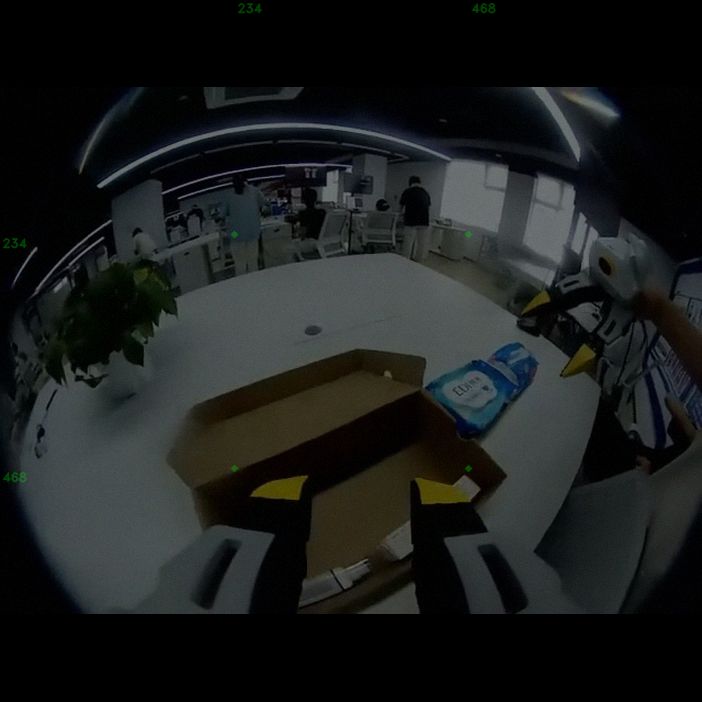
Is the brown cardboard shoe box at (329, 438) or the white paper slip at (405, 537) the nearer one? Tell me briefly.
The white paper slip is closer.
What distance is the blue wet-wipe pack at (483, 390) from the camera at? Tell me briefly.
35.2 cm, roughly.
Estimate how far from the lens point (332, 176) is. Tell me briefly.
Close to 410.9 cm.
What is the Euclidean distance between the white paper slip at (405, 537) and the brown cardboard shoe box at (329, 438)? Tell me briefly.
Somewhere around 12.8 cm.
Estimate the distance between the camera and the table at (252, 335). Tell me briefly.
About 50.1 cm.
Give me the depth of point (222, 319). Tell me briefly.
55.8 cm or so.
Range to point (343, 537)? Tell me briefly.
21.9 cm from the camera.
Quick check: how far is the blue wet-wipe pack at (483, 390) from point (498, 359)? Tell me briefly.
Somewhere around 11.8 cm.
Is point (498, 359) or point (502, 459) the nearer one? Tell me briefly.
Point (502, 459) sits closer.
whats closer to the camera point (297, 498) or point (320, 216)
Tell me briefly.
Should be point (297, 498).
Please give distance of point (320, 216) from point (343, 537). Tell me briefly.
About 262.7 cm.
